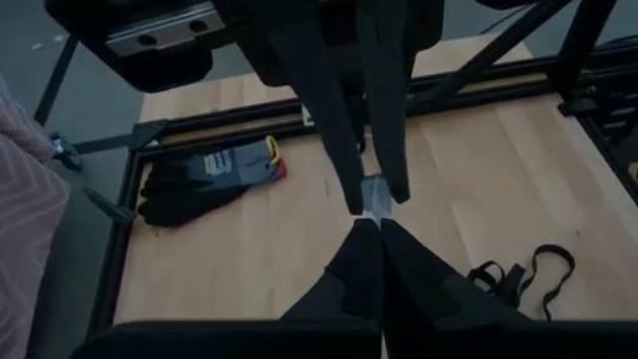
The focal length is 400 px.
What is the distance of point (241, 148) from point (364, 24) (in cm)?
55.8

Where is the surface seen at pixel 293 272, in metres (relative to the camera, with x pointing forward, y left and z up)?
(0.540, 0.034, -0.123)

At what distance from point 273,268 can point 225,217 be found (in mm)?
117

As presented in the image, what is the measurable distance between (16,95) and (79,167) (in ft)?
2.504

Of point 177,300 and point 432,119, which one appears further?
point 432,119

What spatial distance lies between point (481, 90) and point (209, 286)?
0.531 metres

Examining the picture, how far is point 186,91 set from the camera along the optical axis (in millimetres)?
785

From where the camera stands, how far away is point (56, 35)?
238.0 centimetres

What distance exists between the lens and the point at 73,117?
193.0 centimetres

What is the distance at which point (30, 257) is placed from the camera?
1222 millimetres

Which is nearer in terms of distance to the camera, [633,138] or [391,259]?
[391,259]

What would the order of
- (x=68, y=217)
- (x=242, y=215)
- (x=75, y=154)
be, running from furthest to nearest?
(x=75, y=154) → (x=68, y=217) → (x=242, y=215)

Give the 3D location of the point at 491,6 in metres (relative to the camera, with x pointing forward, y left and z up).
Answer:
(0.154, -0.070, 0.070)

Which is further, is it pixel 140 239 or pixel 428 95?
pixel 428 95

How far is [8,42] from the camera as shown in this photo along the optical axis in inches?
94.57

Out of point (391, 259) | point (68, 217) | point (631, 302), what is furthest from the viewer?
point (68, 217)

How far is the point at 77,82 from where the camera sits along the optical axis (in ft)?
6.866

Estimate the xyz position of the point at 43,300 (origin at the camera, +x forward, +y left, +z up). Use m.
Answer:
(1.319, 0.867, -0.381)

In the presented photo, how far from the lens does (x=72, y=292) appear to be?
1320 mm

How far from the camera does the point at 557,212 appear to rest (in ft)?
1.736

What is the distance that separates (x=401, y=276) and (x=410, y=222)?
49.2 cm

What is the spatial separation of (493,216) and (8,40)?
9.606 feet

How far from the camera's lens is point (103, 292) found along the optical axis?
547 millimetres
